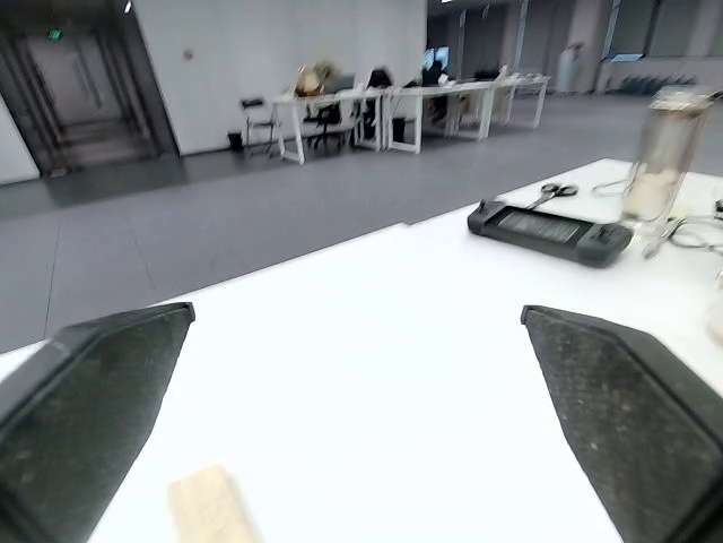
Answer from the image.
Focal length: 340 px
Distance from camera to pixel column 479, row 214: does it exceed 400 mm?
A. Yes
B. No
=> A
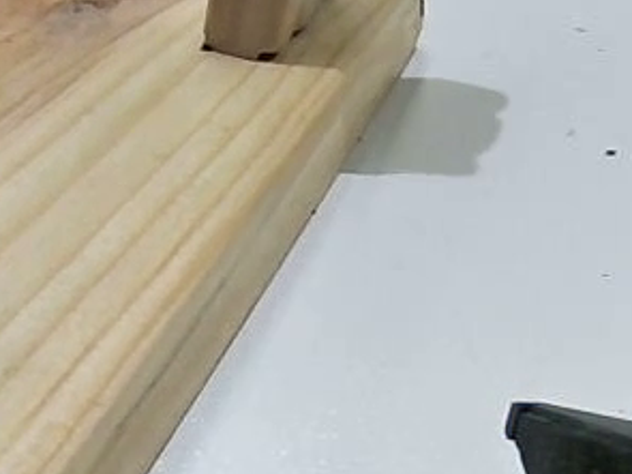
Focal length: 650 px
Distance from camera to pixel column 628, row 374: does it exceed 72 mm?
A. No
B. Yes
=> B
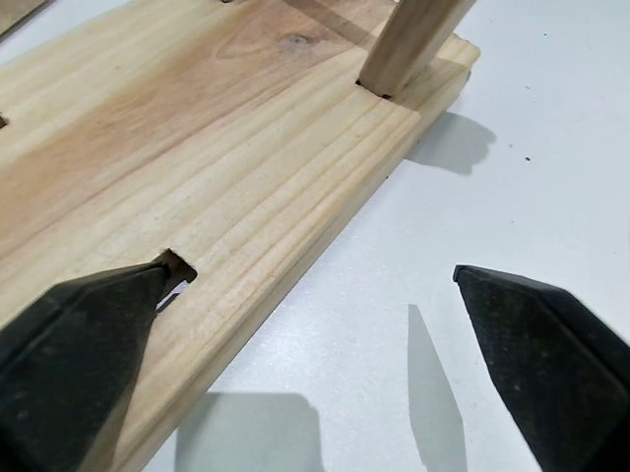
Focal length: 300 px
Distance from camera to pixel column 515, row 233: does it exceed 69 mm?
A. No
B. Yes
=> B
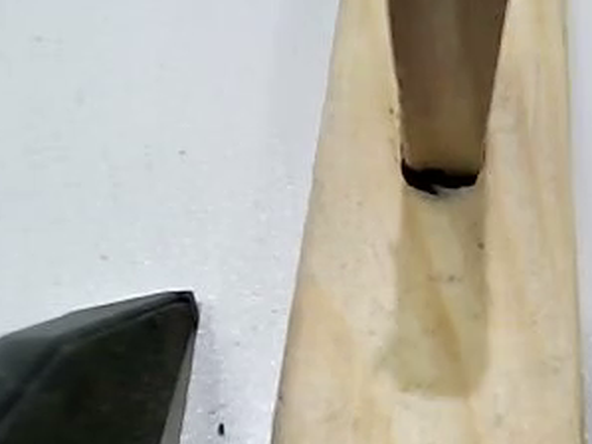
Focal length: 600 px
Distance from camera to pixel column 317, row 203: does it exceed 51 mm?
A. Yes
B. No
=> A
